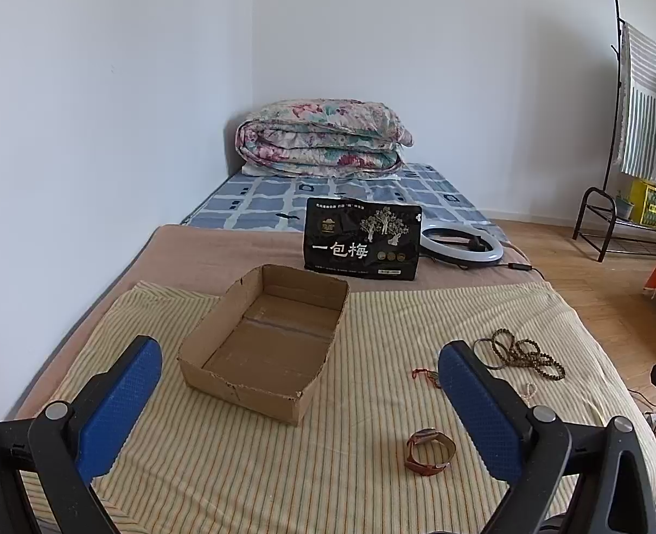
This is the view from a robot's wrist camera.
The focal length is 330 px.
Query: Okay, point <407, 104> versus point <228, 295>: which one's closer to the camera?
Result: point <228, 295>
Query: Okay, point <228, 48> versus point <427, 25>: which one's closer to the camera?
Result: point <228, 48>
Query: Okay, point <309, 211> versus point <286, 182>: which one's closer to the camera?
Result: point <309, 211>
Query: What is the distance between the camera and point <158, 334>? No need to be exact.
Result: approximately 0.48 meters
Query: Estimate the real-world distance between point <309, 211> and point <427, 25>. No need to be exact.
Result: approximately 1.54 meters
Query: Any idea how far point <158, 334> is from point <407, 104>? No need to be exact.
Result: approximately 1.71 meters
